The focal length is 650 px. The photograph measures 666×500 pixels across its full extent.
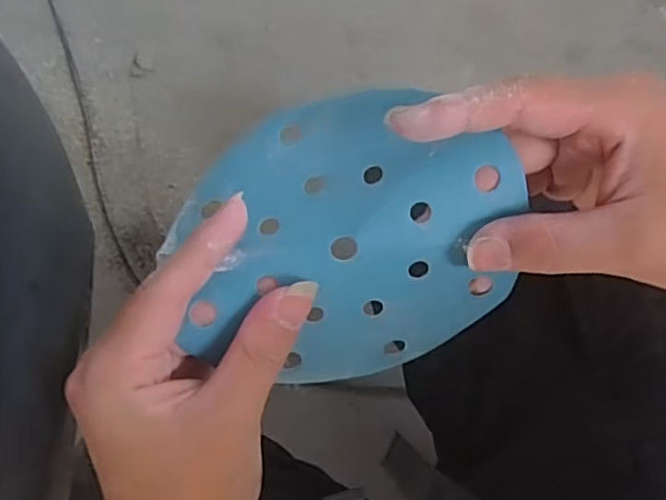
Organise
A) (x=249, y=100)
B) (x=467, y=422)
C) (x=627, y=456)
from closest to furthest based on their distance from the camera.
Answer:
(x=627, y=456) → (x=467, y=422) → (x=249, y=100)

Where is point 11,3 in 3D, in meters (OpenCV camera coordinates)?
(-0.412, -0.317, 0.825)

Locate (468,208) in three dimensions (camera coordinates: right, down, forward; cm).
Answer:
(5.3, -1.6, 25.0)

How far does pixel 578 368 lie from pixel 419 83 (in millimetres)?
495

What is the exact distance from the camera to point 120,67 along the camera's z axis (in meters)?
0.82

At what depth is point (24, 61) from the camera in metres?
0.81

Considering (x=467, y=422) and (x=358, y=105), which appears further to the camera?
(x=467, y=422)

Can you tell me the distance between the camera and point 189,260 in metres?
0.24

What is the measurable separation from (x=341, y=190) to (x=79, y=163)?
0.62 m

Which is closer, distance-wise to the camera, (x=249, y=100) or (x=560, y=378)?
(x=560, y=378)

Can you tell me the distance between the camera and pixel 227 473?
0.25 meters

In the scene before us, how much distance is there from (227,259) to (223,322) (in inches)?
0.99

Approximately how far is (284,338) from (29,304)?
0.373 ft

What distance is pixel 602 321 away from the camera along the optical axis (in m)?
0.41

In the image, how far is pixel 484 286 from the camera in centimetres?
26.6

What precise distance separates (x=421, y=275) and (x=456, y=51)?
0.62 metres

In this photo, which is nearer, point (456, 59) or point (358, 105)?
point (358, 105)

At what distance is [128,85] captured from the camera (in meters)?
0.82

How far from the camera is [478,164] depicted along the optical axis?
0.814 feet

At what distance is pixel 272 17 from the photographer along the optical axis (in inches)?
32.06

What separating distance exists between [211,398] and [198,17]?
0.69 meters

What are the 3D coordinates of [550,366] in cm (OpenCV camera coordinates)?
(13.9, 7.4, 41.2)

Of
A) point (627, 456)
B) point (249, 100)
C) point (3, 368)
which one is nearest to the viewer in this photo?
point (3, 368)
